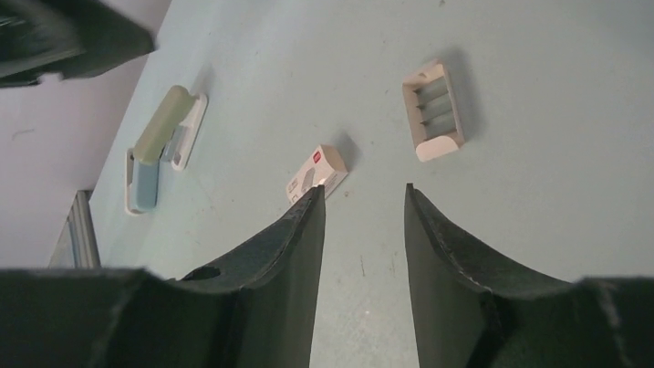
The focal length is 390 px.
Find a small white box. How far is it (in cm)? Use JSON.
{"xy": [323, 171], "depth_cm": 31.0}
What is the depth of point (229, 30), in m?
0.491
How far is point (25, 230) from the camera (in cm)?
80.5
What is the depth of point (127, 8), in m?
0.678
